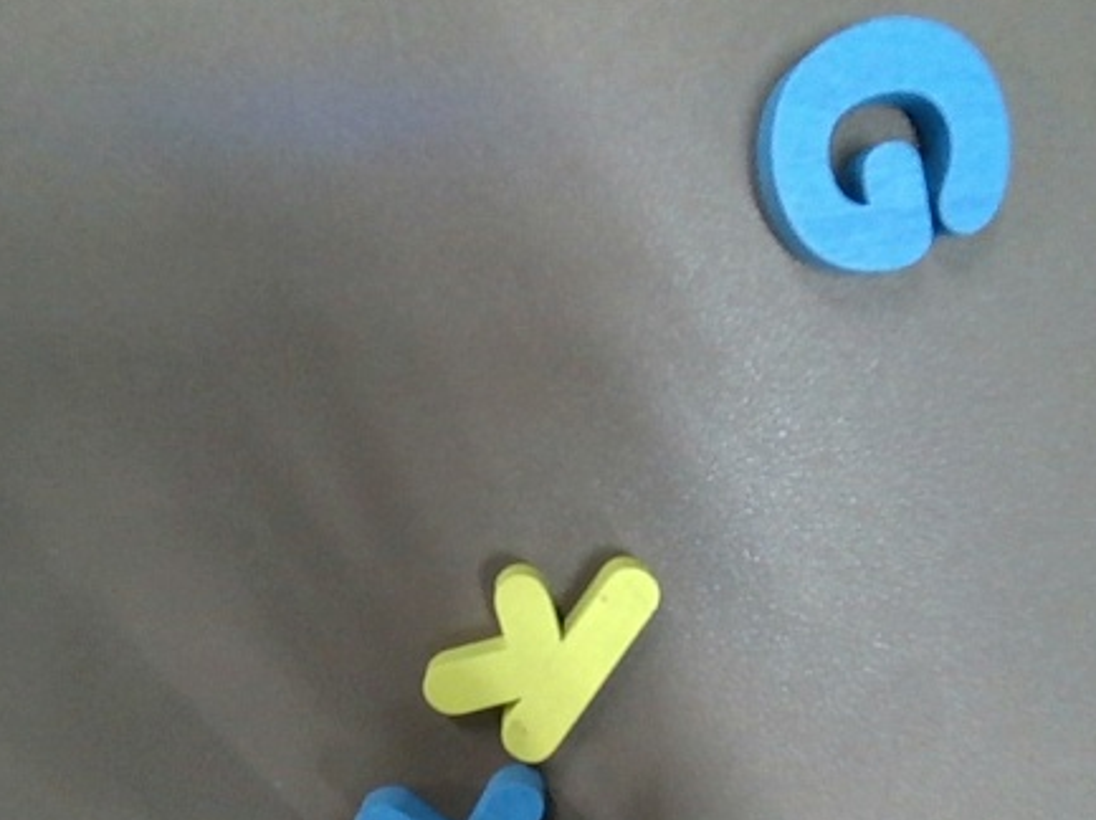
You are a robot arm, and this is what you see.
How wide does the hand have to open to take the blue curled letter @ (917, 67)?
33 mm
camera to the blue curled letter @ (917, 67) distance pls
126 mm
